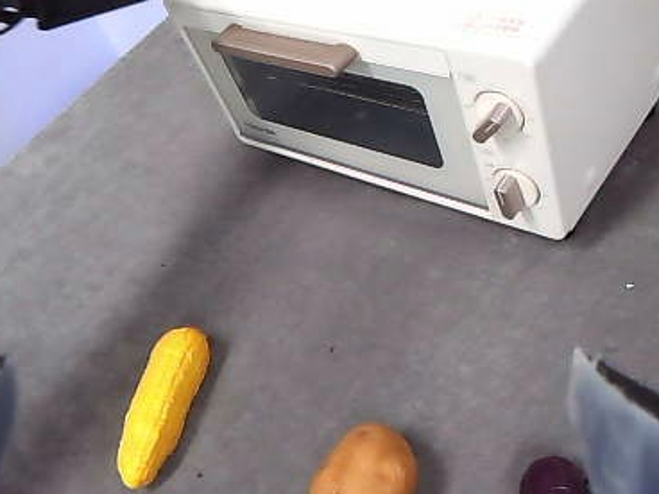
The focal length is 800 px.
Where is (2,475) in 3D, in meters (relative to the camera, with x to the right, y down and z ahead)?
(-0.274, 0.191, 0.678)

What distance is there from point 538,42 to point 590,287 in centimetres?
20.5

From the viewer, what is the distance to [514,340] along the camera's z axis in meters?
0.608

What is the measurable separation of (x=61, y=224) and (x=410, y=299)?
41.9cm

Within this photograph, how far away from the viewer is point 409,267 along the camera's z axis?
2.238 ft

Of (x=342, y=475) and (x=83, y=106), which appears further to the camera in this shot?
(x=83, y=106)

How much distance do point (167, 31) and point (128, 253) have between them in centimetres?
39.1

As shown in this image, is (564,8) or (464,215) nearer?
(564,8)

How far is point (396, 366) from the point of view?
0.626 m

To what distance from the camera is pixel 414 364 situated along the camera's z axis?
0.622 meters

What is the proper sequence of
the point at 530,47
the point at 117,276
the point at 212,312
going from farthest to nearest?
the point at 117,276, the point at 212,312, the point at 530,47

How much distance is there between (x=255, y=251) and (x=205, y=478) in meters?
0.665

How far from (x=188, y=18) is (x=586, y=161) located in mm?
357

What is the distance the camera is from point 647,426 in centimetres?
9.9

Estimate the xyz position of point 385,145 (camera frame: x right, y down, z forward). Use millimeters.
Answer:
(47, -85, 672)

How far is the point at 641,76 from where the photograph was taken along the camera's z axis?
63.5 centimetres

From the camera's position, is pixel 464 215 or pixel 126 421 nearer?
pixel 126 421

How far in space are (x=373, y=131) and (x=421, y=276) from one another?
12.7 centimetres

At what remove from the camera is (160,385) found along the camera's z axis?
25.08 inches

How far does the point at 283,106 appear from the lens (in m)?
0.724

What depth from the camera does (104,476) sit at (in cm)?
64.5

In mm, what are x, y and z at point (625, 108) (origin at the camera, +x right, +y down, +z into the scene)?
(230, -108, 633)

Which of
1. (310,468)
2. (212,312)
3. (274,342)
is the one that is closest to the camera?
(310,468)
